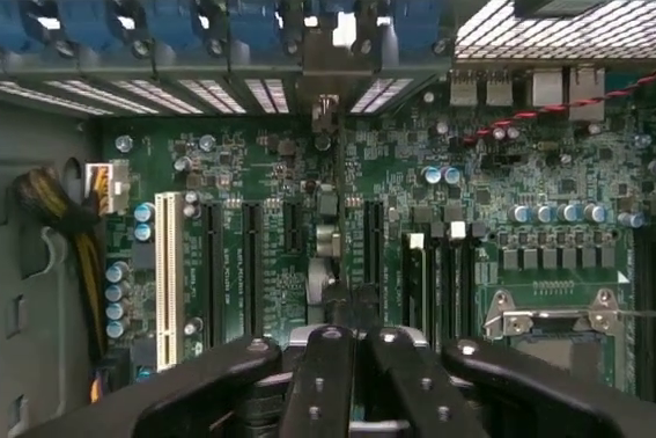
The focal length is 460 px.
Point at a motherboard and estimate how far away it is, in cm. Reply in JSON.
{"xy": [495, 234], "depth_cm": 23.6}
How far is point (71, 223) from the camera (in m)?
0.17
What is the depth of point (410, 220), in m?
0.23
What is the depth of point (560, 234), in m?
0.24
